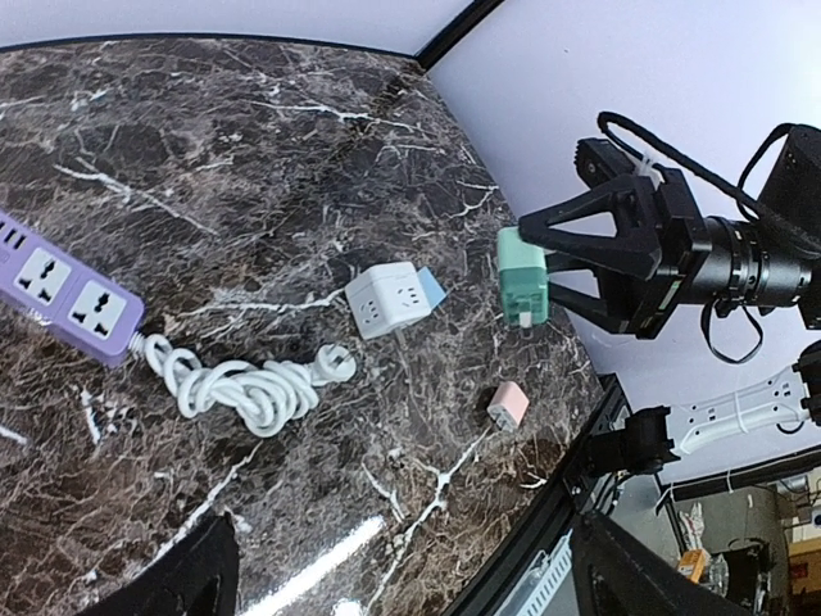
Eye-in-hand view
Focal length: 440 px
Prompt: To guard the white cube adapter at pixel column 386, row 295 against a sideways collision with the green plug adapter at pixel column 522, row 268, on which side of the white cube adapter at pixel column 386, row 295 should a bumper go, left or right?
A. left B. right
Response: B

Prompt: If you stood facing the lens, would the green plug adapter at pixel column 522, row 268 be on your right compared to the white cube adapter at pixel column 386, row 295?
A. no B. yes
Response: A

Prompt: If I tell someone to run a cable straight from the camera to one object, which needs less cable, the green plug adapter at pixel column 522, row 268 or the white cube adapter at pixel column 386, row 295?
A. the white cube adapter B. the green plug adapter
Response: B

